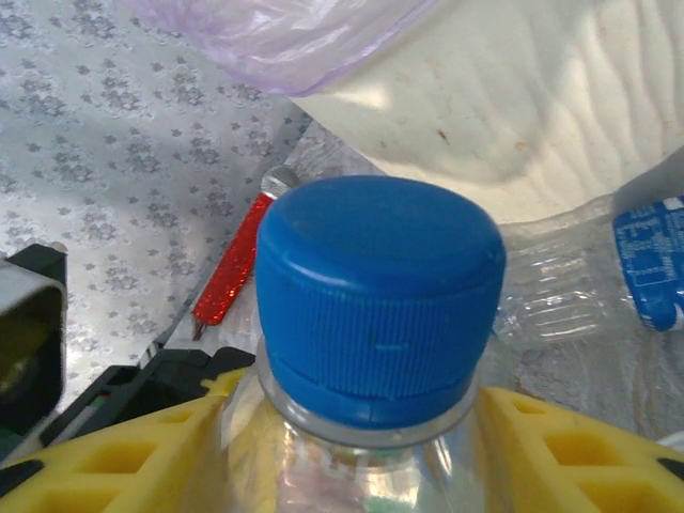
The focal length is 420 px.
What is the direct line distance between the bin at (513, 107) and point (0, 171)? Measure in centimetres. 60 cm
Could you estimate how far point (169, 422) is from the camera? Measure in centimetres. 8 cm
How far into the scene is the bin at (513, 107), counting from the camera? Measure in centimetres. 17 cm
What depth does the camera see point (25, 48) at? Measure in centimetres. 48 cm
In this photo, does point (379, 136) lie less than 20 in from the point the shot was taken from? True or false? true
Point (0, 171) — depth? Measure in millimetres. 511 mm
